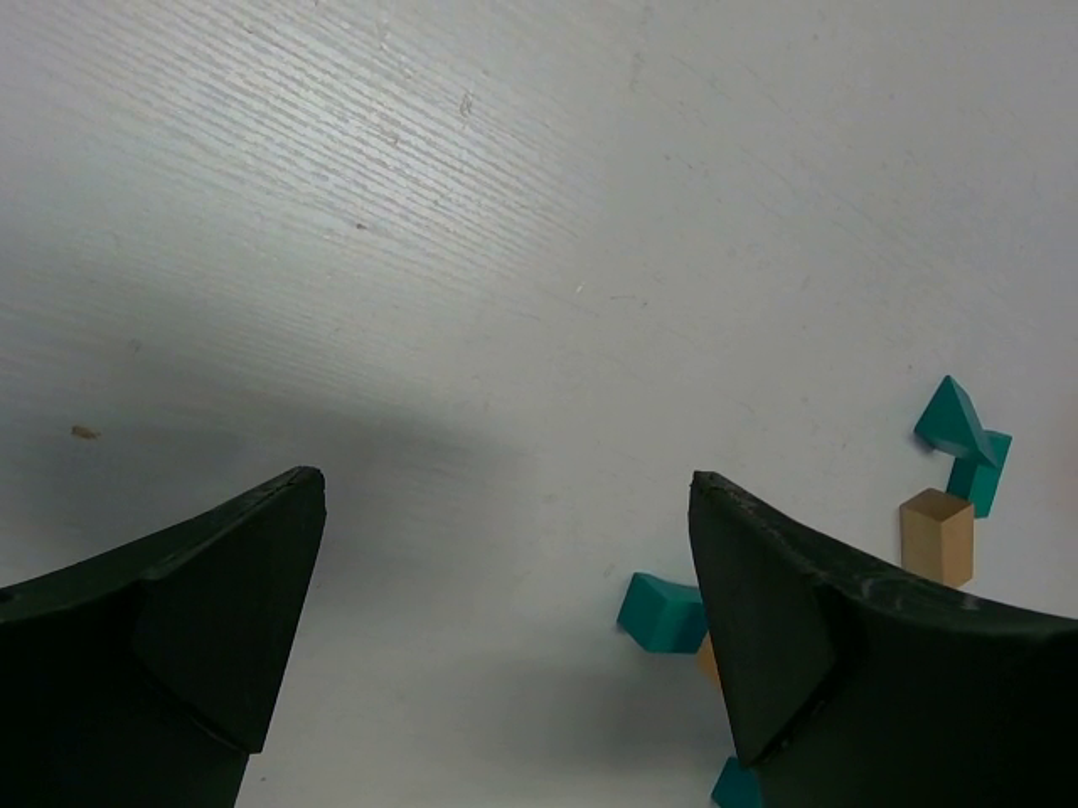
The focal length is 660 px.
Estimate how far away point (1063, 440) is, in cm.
41.0
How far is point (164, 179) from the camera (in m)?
0.182
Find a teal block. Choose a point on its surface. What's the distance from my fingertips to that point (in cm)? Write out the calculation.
Where the fingertips would meet: at (502, 484), depth ≈ 14.9 cm
Teal block: at (661, 615), depth ≈ 27.3 cm
Ahead = object depth - fingertip depth = 27.3 - 14.9 = 12.4 cm
Right of the fingertips ≈ 6.1 cm
Down from the fingertips ≈ 6.8 cm
Total distance = √(ahead² + right² + down²) = √(12.4² + 6.1² + 6.8²) = 15.4 cm
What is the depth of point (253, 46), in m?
0.183
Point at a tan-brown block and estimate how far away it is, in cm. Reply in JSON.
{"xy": [937, 520], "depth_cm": 34.0}
